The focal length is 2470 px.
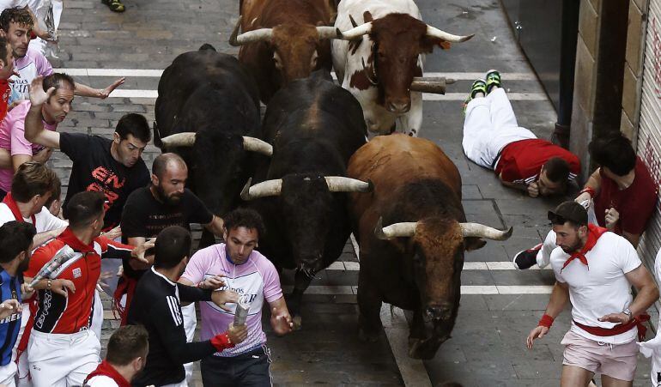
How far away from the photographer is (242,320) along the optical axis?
15203 mm

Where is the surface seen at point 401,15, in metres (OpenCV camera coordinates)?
(0.73, -1.83, 25.39)

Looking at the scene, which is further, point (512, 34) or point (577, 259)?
point (512, 34)

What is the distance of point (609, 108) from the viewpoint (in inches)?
1070

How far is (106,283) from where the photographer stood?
19062 mm

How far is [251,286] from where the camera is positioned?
54.6 ft

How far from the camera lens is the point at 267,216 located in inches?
849

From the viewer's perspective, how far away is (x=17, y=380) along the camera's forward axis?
643 inches

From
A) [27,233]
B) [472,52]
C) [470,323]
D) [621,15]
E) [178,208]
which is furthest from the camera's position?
[472,52]

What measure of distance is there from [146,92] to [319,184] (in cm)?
1065

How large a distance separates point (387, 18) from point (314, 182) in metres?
4.73

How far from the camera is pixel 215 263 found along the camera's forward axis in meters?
16.7

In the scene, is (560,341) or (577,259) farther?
(560,341)

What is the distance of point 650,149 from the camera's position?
22.6 meters

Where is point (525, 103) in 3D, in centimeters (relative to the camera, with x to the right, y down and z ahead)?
(253, -117, 3200)

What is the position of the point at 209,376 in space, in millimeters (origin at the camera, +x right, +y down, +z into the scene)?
(-836, 1258, 16969)

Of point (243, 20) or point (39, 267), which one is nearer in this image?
point (39, 267)

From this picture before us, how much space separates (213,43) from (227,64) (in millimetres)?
9051

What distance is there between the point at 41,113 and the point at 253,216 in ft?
11.5

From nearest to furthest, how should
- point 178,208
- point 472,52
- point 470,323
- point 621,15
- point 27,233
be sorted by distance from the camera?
point 27,233 → point 178,208 → point 470,323 → point 621,15 → point 472,52

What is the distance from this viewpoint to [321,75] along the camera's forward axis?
24.8 m

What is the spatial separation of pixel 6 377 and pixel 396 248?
15.6ft

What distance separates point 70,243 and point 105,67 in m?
16.7
